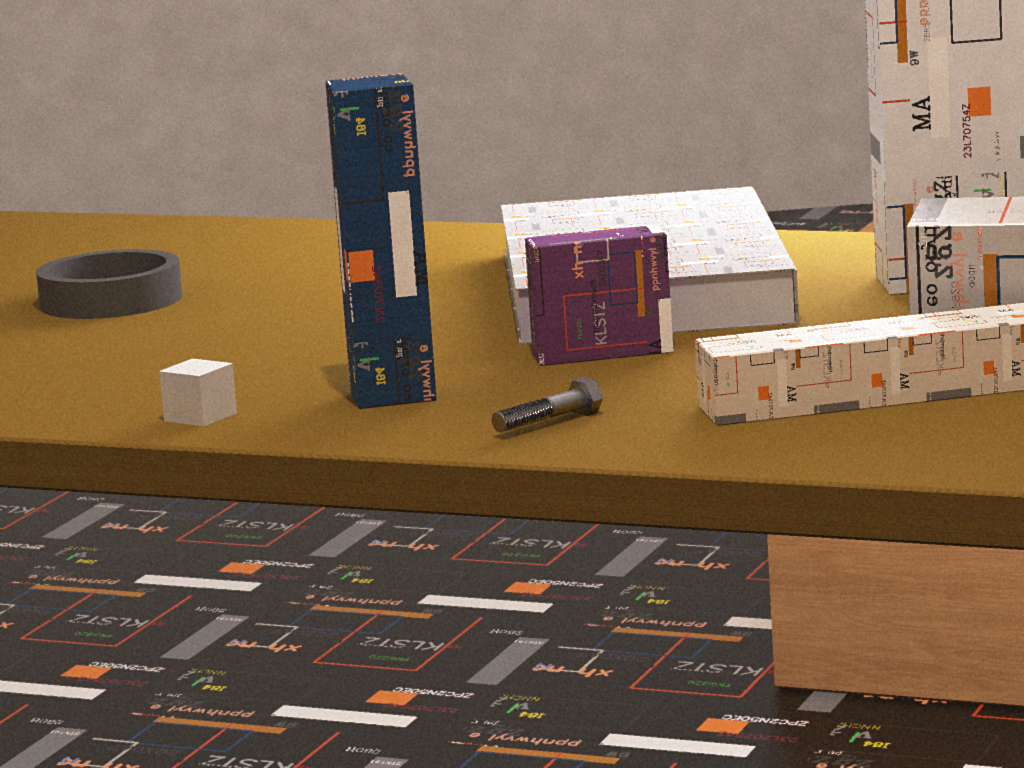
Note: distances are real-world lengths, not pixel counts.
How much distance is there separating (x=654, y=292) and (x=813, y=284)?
0.186m

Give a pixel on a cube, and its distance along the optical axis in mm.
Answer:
[198,392], 1926 mm

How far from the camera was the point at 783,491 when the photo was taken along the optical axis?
1755 millimetres

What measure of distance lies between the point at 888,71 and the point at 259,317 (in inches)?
16.63

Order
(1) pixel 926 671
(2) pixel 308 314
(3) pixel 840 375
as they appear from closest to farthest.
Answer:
(3) pixel 840 375
(2) pixel 308 314
(1) pixel 926 671

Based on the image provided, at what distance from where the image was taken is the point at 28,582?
12.826ft

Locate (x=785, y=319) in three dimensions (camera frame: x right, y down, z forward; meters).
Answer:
(0.164, -0.039, 2.067)

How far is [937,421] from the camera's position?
72.44 inches

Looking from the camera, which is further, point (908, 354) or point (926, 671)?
point (926, 671)

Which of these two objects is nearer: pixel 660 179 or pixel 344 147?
pixel 344 147

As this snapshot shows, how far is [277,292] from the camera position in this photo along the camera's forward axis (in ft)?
7.344

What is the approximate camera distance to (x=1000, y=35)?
2084mm

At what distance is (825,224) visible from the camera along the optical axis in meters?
5.438

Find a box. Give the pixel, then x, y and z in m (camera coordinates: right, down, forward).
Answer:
(381,240), at (-0.073, -0.080, 1.921)

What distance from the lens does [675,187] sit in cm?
554.1

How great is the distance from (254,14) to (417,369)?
3551mm

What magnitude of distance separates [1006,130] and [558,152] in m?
3.431

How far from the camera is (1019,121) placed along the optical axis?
2098mm

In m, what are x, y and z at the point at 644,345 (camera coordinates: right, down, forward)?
(0.077, -0.022, 2.015)
